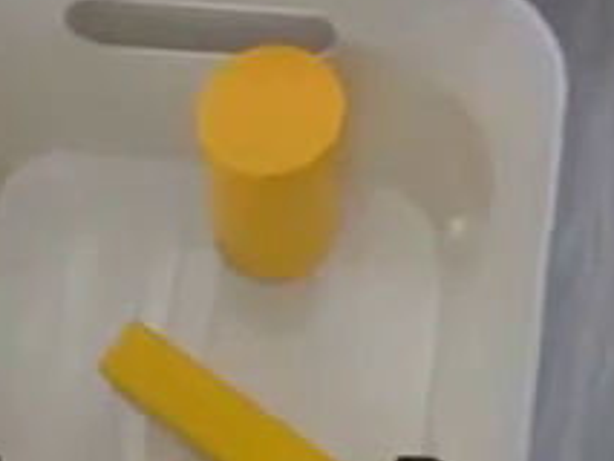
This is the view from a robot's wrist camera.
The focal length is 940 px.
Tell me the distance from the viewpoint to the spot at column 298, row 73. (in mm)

195 millimeters.

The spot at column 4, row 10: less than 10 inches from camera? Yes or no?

Yes.

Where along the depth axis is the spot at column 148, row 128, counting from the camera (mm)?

242 millimeters.

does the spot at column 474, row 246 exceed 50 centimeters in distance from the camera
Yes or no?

No.

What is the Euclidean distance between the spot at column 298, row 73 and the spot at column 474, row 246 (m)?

0.063 meters.

